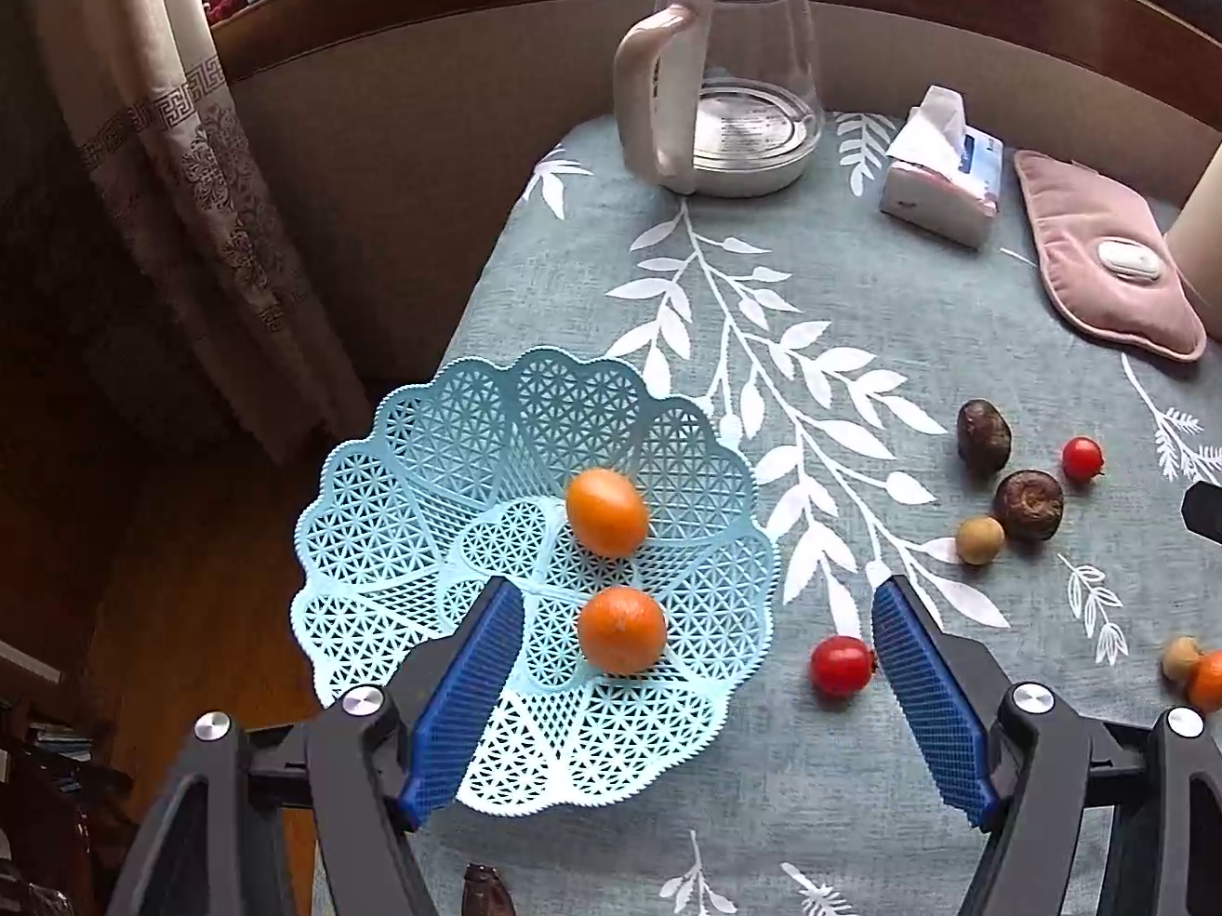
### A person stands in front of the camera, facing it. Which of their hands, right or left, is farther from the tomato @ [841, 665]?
right

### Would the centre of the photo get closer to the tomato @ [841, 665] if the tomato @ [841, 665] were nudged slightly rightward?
no

